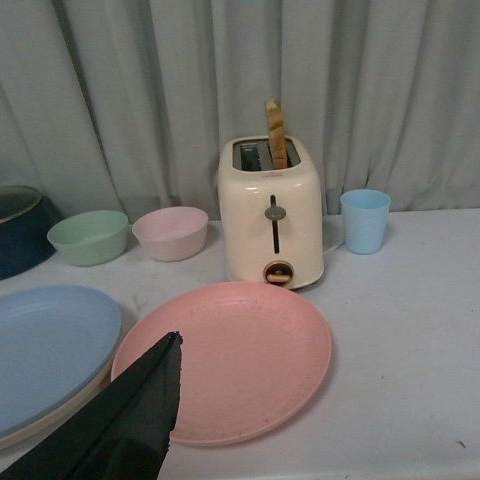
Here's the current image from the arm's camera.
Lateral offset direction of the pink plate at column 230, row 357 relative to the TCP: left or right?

The pink plate at column 230, row 357? left.

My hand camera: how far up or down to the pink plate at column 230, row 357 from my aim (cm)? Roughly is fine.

27 cm down relative to the gripper axis.

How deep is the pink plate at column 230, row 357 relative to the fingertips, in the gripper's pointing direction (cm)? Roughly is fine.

About 25 cm.

